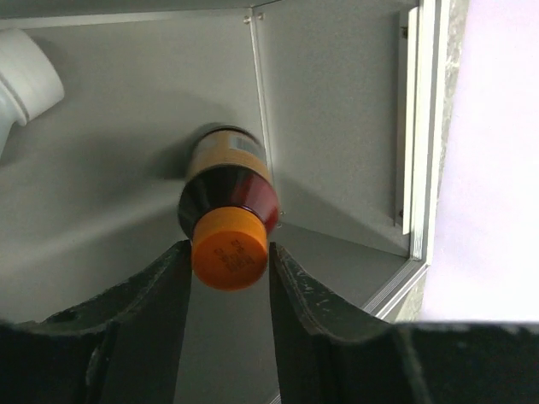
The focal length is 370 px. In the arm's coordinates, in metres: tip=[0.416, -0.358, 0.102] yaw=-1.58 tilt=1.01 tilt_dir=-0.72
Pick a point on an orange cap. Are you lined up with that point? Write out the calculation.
Orange cap: pixel (229, 254)
Going straight down, the gripper lands at: (130, 219)
Error right in the picture ≈ -0.012 m, ignoring height (the point only appears right of the landing spot because of the viewpoint)
Error up in the picture ≈ 0.004 m
Picture right, in the arm's axes = (cos(yaw), sin(yaw)) = (cos(-1.58), sin(-1.58)) = (-0.009, -1.000)
Picture up, in the arm's axes = (-sin(yaw), cos(yaw)) = (1.000, -0.009)
Move = error right × picture right + error up × picture up = -0.012 × (-0.009, -1.000) + 0.004 × (1.000, -0.009) = (0.004, 0.012) m
Goal = tip + move = (0.416, -0.358) + (0.004, 0.012) = (0.420, -0.346) m
Length of the move = √(0.004² + 0.012²) = 0.013 m
Lined up (within 0.02 m)? 0.013 < 0.02, so yes
